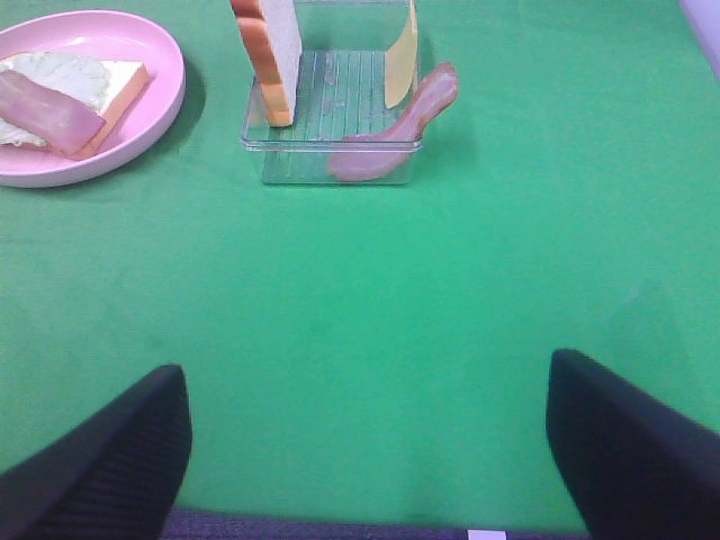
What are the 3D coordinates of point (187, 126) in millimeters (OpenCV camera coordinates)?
(-145, -104, 475)

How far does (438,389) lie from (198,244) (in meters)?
0.195

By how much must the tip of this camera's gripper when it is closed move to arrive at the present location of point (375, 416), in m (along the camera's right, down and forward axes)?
(0.009, 0.066, 0.208)

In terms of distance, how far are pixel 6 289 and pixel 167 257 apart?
0.106 metres

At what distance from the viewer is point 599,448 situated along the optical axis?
0.325ft

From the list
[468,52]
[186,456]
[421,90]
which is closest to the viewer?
[186,456]

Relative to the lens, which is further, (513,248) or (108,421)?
(513,248)

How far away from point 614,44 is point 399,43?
20.2 cm

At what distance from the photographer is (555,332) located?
35.7cm

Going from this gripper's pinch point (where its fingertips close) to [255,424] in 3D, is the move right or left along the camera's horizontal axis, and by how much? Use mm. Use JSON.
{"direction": "left", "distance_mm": 60}

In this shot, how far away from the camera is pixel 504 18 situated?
55.5 cm

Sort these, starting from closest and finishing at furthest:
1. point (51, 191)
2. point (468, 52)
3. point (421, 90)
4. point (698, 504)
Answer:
point (698, 504), point (421, 90), point (51, 191), point (468, 52)

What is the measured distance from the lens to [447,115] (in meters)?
0.477

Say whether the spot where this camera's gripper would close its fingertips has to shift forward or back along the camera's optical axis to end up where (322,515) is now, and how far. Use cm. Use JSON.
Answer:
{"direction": "forward", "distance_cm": 17.9}

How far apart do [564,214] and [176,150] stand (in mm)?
307

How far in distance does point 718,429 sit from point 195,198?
14.64 inches

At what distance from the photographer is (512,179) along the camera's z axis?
43.3 cm

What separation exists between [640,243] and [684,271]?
0.107 ft

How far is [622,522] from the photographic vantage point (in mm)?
93

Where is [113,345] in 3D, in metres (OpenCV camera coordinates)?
(-0.156, 0.061, 0.358)

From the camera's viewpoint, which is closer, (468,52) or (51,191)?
(51,191)

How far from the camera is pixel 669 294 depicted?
1.218 ft

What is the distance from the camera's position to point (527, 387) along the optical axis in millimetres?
337

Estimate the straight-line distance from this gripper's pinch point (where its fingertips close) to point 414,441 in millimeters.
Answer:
216

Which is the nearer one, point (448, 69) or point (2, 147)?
point (448, 69)

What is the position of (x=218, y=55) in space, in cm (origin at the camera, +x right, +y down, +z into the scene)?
(-13.2, -18.2, 53.1)

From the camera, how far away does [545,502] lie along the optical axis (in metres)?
0.300
